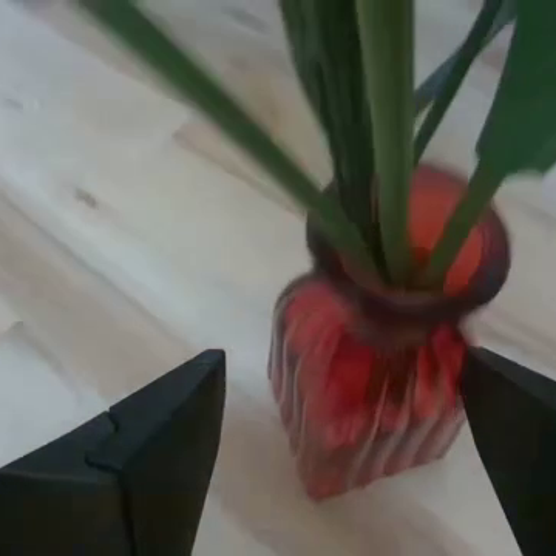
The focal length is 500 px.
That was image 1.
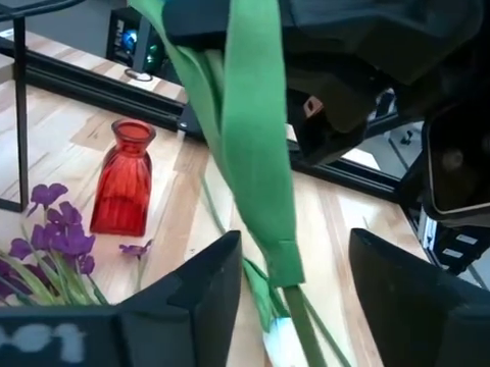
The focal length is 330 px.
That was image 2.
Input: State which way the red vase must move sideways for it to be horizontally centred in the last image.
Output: right
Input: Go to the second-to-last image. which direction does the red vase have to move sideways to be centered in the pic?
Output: left
